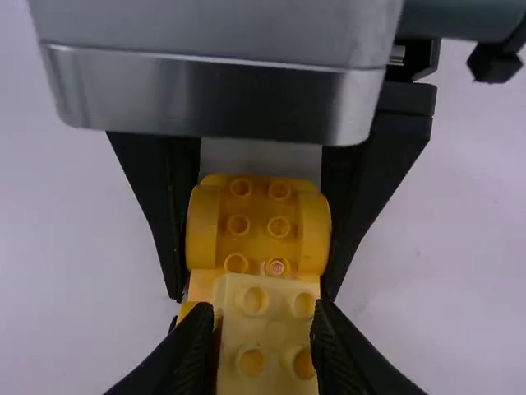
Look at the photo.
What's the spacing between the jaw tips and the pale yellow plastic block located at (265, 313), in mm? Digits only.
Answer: 2
